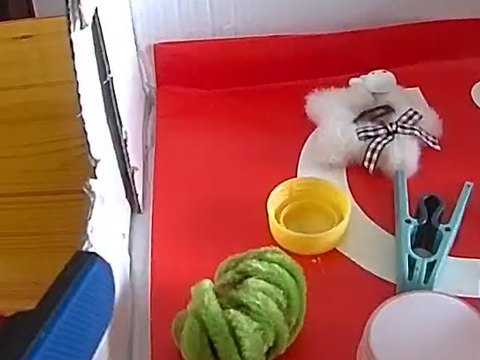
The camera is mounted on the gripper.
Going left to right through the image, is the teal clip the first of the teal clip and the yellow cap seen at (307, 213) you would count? no
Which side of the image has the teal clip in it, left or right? right
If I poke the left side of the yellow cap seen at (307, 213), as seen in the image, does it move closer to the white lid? yes
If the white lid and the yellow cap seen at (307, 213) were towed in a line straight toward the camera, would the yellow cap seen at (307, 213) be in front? no
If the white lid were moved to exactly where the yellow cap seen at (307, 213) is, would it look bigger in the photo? no
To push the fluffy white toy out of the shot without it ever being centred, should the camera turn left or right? left
